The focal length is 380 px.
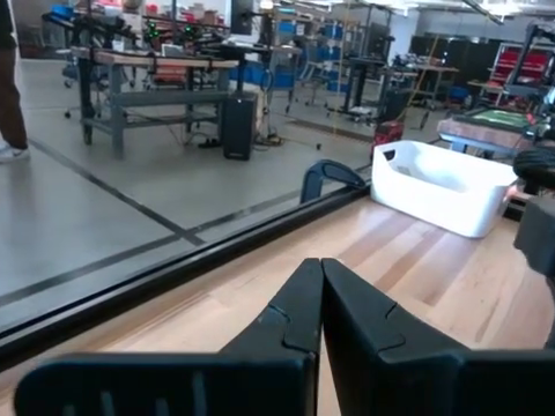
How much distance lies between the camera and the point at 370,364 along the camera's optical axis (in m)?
0.062

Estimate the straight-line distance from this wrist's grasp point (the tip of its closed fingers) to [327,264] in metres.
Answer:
0.012

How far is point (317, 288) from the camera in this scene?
8.2 centimetres

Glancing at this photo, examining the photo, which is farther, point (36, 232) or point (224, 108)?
point (224, 108)

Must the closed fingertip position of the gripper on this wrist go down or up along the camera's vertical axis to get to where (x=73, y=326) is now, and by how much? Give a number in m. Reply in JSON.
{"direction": "down", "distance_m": 0.067}

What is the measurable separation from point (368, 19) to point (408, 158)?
4.555m

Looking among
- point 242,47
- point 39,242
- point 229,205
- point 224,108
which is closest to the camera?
point 39,242

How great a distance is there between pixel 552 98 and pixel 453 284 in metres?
1.215

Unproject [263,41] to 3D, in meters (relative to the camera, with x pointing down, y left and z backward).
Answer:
(-1.989, 0.169, -4.471)

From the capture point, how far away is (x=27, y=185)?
268.0 cm

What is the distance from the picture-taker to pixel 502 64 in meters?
4.208

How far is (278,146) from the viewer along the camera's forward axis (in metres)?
4.387

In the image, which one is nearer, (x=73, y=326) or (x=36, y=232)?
(x=73, y=326)

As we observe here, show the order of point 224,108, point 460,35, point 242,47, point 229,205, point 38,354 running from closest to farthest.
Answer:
point 38,354
point 229,205
point 224,108
point 242,47
point 460,35

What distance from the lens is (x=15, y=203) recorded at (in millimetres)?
2397

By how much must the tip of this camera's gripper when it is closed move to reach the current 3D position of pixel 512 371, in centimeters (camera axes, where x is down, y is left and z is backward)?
(-0.5, -0.9, 7.5)

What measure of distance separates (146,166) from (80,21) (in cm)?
150.0

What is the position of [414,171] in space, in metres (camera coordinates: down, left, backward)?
(-0.065, -0.246, -0.665)

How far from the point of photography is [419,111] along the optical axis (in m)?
4.819

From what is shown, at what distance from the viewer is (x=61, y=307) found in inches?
10.93

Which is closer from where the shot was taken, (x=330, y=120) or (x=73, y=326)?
(x=73, y=326)

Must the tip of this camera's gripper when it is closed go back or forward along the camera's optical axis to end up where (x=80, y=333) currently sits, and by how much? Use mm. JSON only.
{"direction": "forward", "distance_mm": 171}

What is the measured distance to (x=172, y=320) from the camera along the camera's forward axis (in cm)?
30.3

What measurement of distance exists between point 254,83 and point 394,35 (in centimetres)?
190.2

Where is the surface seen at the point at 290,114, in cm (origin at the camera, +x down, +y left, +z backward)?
(-130.3, -18.9, -526.0)

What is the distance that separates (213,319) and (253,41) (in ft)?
14.711

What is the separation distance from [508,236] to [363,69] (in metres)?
4.756
